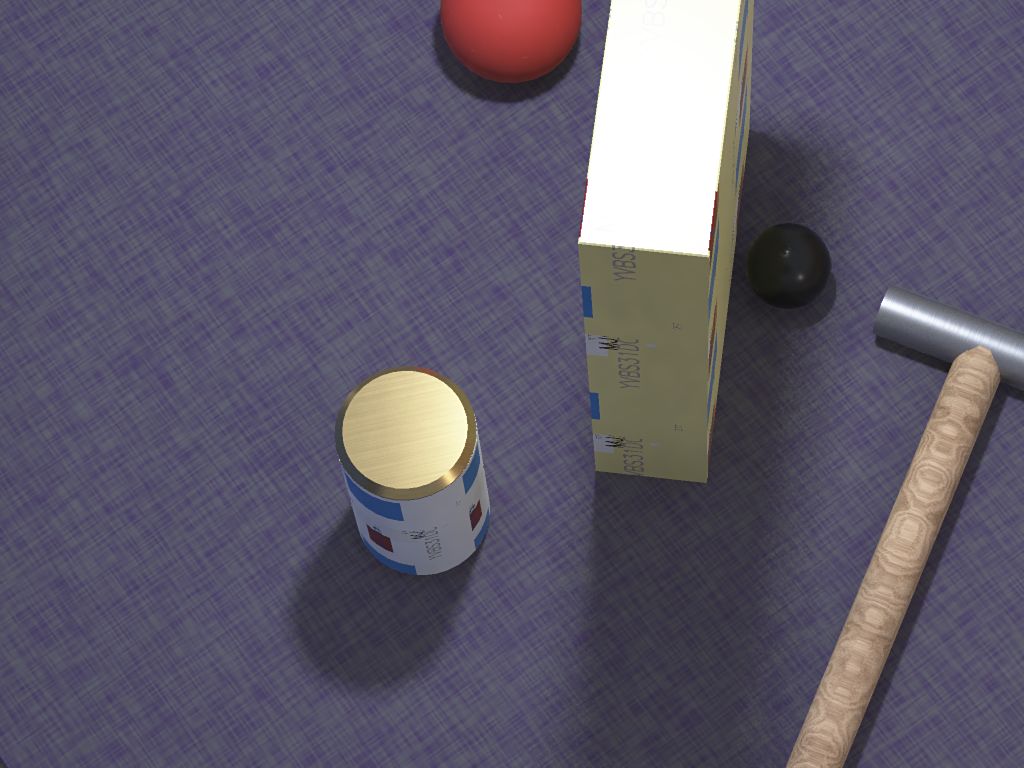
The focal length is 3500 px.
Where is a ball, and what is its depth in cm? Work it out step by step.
Pixel: (788, 266)
Edges: (745, 266), (830, 266)
Size in pixels = 830 − 745 = 85 px
Real size ≈ 4.2 cm
Distance from the camera = focal length × real size / size in pixels = 3500 × 4.2 / 85 = 172.9 cm
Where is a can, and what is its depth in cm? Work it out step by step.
Pixel: (413, 469)
Edges: (347, 489), (480, 452)
Size in pixels = √((480 − 347)² + (489 − 452)²) = 138 px
Real size ≈ 6.5 cm
Distance from the camera = focal length × real size / size in pixels = 3500 × 6.5 / 138 = 164.9 cm
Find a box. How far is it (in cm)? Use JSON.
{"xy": [663, 229], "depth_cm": 146.7}
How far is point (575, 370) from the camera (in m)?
1.754
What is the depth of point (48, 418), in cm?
175.9
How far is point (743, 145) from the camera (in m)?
1.735
